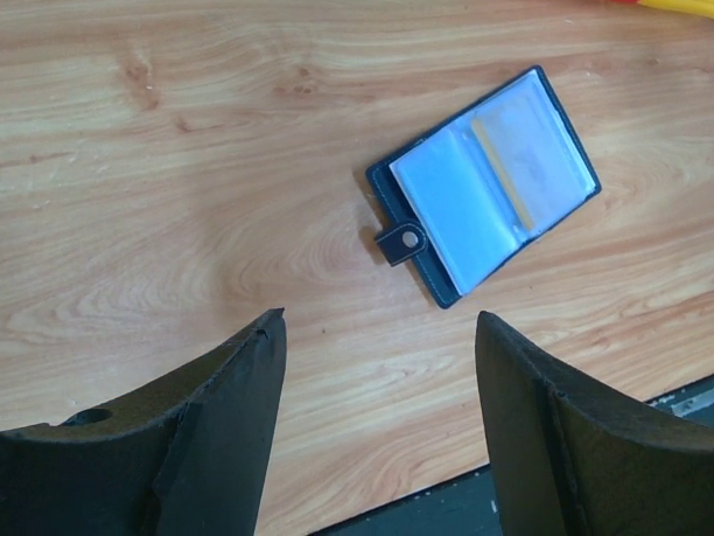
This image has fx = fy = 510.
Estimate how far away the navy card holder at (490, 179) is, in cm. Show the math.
Physical span ≈ 9.9 cm
Edge pixels: (440, 125), (517, 251)
Apparent span = √((517 − 440)² + (251 − 125)²) = 148 px
Depth = focal length × physical span ÷ apparent span = 510 × 9.9 ÷ 148 = 34.1 cm
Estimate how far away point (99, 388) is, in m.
0.274
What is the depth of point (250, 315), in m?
0.299
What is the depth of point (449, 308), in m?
0.340
